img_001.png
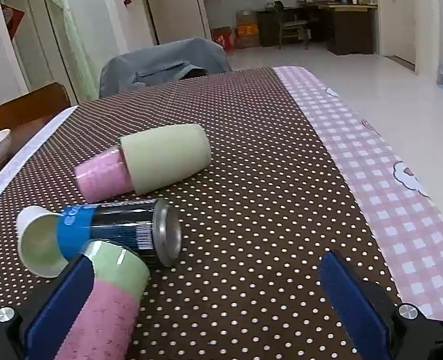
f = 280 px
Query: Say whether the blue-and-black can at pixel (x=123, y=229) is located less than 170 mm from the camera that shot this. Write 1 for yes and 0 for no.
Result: 0
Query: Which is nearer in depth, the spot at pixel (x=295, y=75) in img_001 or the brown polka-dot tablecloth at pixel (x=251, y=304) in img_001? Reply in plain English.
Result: Pretty sure it's the brown polka-dot tablecloth at pixel (x=251, y=304) in img_001.
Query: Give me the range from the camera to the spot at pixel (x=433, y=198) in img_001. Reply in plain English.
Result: I'd say 1154 mm.
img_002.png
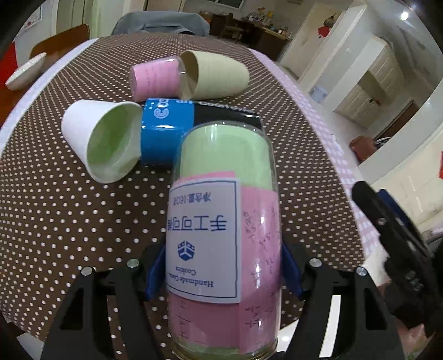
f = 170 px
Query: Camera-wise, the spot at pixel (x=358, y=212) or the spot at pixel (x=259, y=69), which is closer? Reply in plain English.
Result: It's the spot at pixel (x=358, y=212).
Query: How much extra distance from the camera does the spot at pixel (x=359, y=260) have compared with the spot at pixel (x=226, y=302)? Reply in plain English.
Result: It's 113 mm farther away.
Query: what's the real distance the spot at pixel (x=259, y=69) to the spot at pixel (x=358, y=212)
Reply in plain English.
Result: They're about 421 mm apart.
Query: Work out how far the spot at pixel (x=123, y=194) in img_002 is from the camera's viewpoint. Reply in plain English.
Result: Close to 130 mm.
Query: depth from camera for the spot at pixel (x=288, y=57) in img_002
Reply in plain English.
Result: Its depth is about 2802 mm.
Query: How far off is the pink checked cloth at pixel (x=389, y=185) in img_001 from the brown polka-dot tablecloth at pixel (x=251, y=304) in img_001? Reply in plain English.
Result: The distance is about 212 mm.
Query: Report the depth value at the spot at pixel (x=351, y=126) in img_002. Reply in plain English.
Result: I'd estimate 2660 mm.
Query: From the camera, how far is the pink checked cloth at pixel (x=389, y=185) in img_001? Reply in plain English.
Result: I'd estimate 293 mm.
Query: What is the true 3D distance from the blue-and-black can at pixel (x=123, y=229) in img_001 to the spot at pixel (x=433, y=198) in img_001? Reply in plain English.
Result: Approximately 1500 mm.
